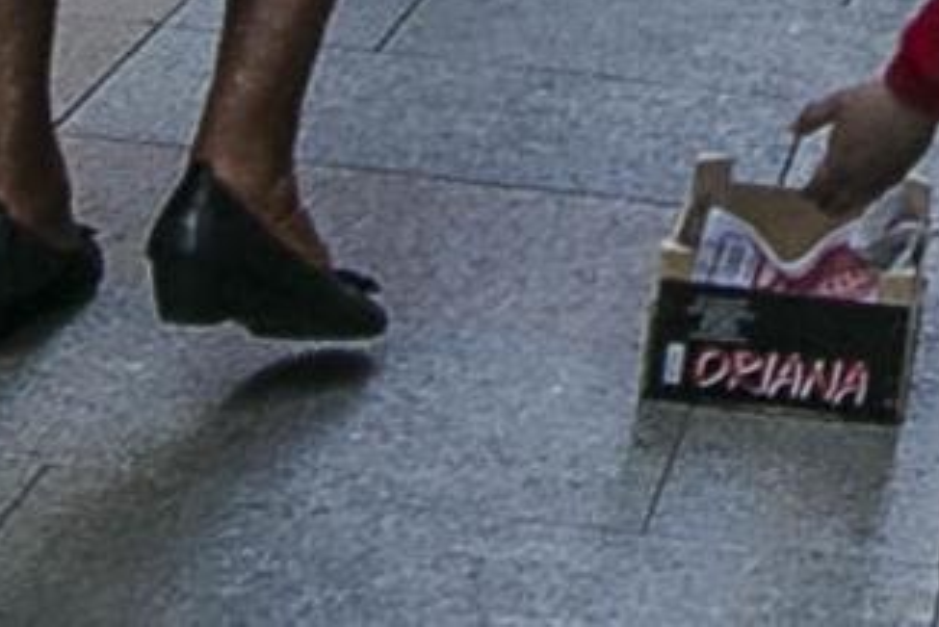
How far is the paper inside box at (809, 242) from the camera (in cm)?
448.4
